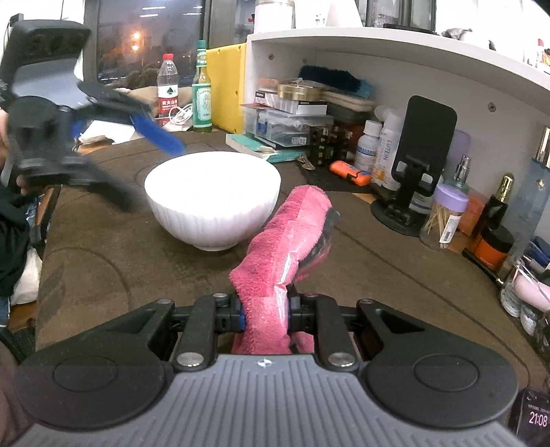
Question: What distance is the cloth seen at (x=292, y=241) from the camera at? In centimetres, please.
Answer: ~12.2cm

Question: At what distance from the camera does the shelf seen at (x=378, y=44) appear? In centimetres, please.
Answer: ~26.0cm

Question: Looking at this photo, is the phone stand seen at (x=412, y=161) farther from the camera than the table seen at (x=103, y=241)? (yes/no)
Answer: yes

Question: Check whether the distance from the camera to the jar seen at (x=443, y=220) exceeds 10cm. (yes/no)
Answer: yes

